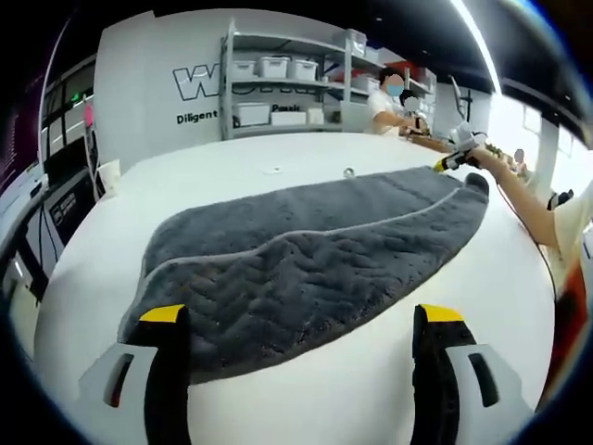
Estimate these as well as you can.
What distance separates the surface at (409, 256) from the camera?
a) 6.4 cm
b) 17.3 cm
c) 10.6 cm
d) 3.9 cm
b
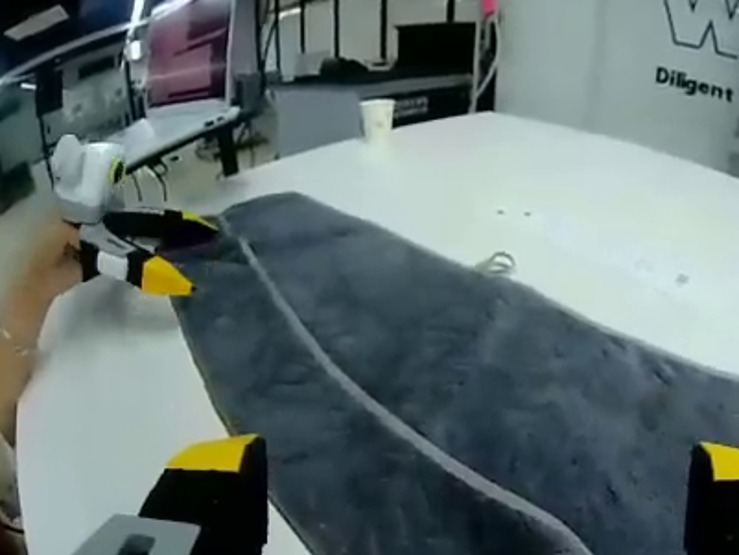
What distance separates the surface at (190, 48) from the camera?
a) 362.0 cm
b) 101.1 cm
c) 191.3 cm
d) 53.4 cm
d
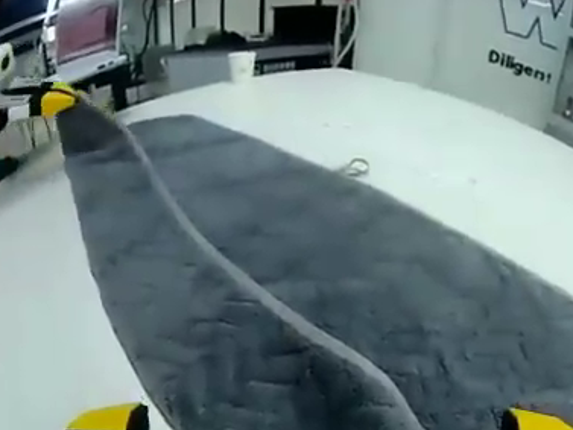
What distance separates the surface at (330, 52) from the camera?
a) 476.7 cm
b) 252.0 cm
b
